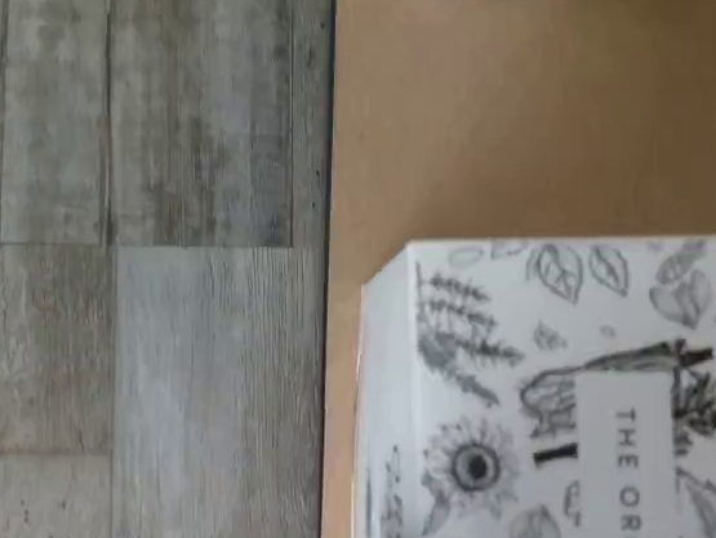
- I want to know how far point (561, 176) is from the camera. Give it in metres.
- approx. 0.310 metres
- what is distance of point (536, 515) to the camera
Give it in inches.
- approx. 4.6 inches
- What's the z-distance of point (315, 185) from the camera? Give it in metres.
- approx. 0.380 metres
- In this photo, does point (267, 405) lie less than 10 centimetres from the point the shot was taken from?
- no
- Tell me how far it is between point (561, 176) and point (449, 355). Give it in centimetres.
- approx. 20.7 centimetres
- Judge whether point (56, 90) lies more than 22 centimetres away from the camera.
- yes
